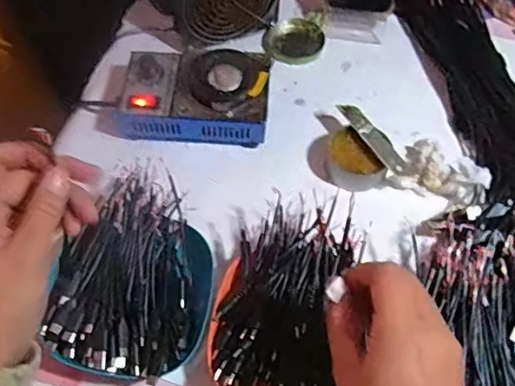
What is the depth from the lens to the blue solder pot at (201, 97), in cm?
53.2
